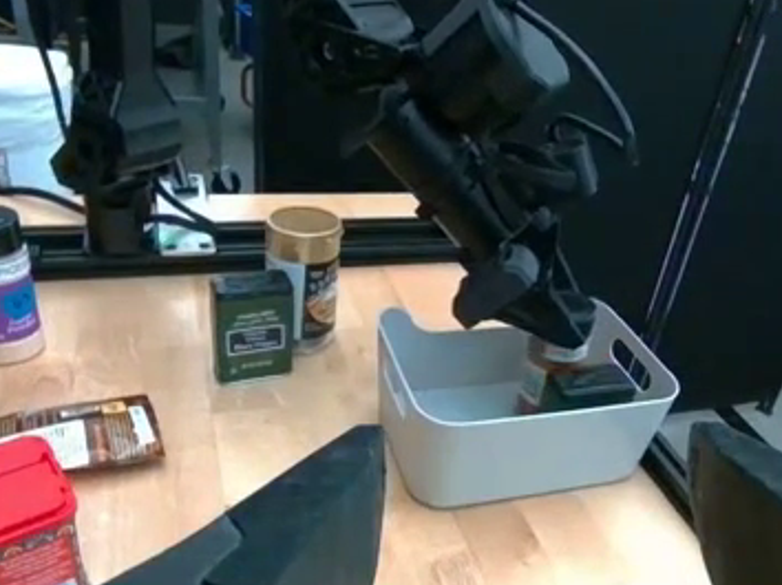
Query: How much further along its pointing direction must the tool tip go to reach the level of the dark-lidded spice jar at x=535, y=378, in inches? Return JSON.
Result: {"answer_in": 14.8}
